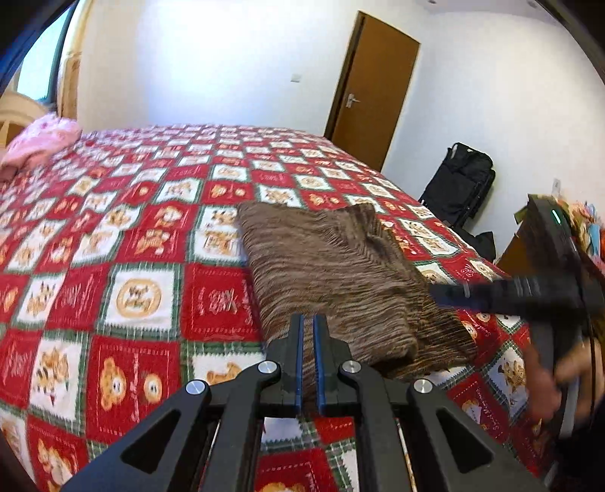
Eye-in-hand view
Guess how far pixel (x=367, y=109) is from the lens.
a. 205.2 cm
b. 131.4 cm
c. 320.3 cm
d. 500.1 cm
a.
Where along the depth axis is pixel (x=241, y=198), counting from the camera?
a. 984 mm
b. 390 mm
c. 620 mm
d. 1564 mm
b.
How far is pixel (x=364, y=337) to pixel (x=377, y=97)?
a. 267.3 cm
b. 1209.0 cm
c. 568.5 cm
a.
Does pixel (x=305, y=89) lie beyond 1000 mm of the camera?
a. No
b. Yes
b.
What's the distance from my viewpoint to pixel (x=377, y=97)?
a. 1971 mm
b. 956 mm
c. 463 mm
a.
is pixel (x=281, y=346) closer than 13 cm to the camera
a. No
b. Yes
b.
